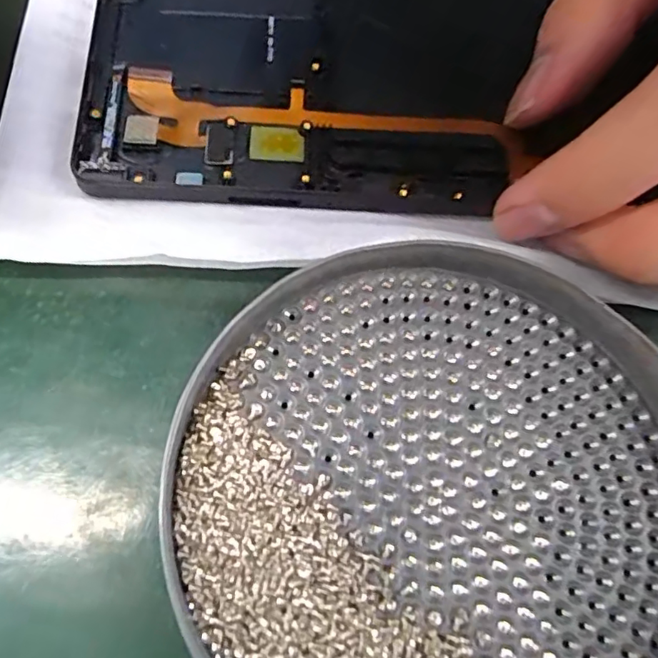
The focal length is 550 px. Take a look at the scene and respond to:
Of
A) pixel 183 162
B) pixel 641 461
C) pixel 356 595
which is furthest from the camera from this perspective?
pixel 183 162

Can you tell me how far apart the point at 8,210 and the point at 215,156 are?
55 millimetres

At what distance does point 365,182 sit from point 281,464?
8.0 centimetres

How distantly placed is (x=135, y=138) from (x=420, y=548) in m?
0.125

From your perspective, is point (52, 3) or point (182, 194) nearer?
point (182, 194)

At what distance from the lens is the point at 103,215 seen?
0.138 metres

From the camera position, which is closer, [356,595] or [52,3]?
[356,595]

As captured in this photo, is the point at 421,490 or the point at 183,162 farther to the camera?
the point at 183,162

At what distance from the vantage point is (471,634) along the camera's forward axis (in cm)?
10.8

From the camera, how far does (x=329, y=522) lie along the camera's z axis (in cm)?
11.3

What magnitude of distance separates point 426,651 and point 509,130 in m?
0.135

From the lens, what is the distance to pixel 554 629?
111mm

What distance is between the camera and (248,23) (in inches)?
6.76

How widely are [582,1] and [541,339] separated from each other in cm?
8.5

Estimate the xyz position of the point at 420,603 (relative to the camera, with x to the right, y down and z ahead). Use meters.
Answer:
(0.019, 0.056, 0.109)

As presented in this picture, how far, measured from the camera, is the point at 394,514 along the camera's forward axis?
0.116 meters

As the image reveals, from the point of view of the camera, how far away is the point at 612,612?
114mm

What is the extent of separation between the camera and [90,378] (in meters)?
0.128

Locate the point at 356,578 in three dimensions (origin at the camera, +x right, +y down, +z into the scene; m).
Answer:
(0.006, 0.051, 0.108)

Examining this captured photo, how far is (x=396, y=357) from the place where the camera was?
13.0 cm

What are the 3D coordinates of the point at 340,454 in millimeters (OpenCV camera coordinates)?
(2, 28, 120)

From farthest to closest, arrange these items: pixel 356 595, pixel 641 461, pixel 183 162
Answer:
pixel 183 162 → pixel 641 461 → pixel 356 595

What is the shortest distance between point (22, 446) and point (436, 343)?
0.101 metres
